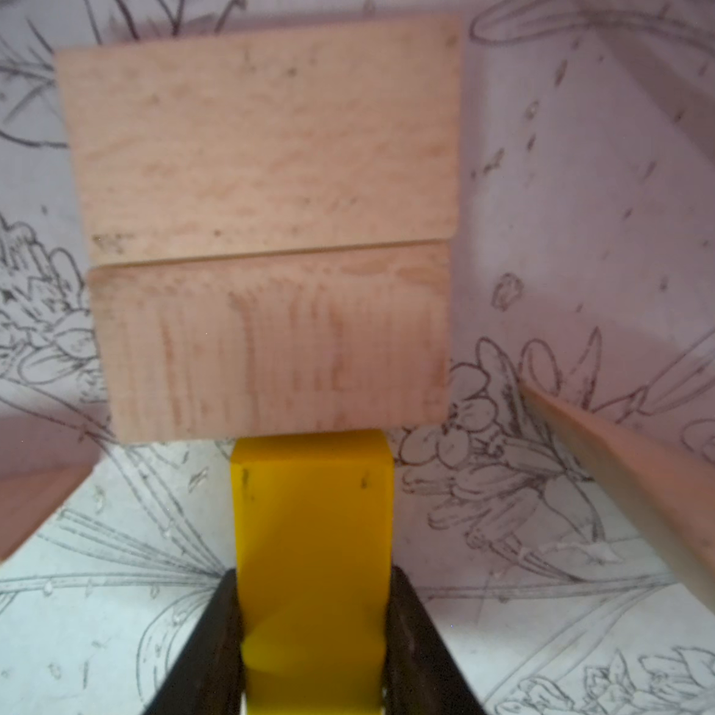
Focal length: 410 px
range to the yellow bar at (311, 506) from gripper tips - 31 mm
